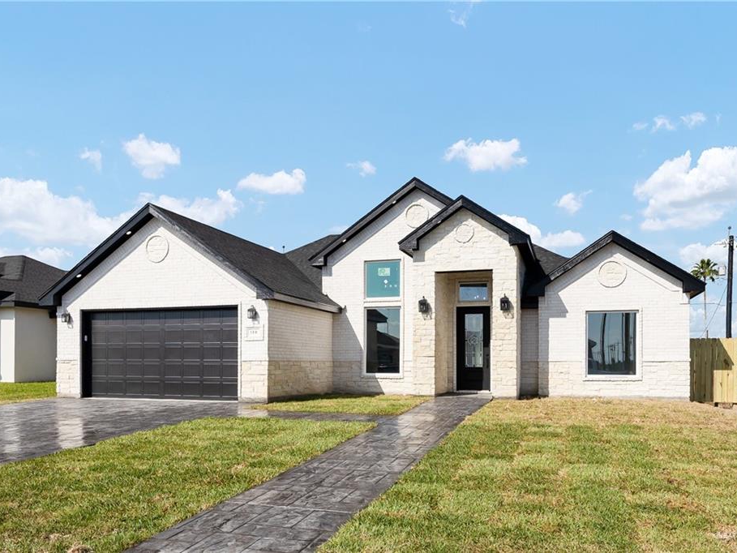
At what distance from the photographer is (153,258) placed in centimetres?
1708

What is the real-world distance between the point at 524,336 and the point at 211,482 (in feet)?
41.7

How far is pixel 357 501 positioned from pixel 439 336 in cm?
1171

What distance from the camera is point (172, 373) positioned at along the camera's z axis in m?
16.8

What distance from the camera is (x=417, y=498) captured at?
20.0 feet

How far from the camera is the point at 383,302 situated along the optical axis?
19044 millimetres

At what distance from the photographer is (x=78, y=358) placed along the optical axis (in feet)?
57.7

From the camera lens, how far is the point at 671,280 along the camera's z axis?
1645 centimetres

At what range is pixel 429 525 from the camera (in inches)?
207

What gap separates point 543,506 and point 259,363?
10.9 m

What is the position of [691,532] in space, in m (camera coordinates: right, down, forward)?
(2.72, 2.15, 5.08)

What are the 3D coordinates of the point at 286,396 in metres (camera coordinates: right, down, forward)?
(-2.24, 3.27, 16.56)

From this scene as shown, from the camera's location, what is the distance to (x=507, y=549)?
4681mm

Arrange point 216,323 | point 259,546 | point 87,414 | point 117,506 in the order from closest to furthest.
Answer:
point 259,546
point 117,506
point 87,414
point 216,323

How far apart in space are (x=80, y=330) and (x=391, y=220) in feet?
32.5

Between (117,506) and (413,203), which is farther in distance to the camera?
(413,203)

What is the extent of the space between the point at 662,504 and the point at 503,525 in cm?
182

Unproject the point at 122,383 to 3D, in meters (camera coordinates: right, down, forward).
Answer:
(-7.07, 3.06, 17.39)

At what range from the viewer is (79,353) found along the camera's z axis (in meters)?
17.6

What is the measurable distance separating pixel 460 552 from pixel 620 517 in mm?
1774

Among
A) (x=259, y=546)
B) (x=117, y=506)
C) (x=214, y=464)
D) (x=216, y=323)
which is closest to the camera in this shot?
(x=259, y=546)

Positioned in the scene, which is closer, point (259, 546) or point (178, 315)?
point (259, 546)

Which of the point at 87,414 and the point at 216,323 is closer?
the point at 87,414
